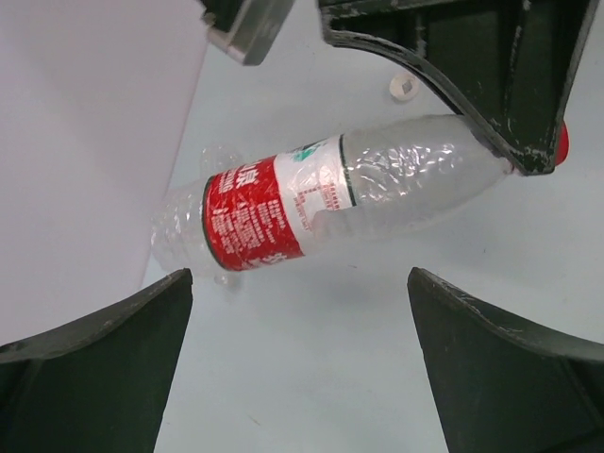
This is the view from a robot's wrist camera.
Input: Does the left side of the frame lie nearer to the red cap at pixel (562, 155) than the right side does?
Output: No
Input: Which way, rightward or leftward in the camera's view, must the bottle at pixel (384, 181) be slid to knock into the red cap at pixel (562, 155)?
Output: Rightward
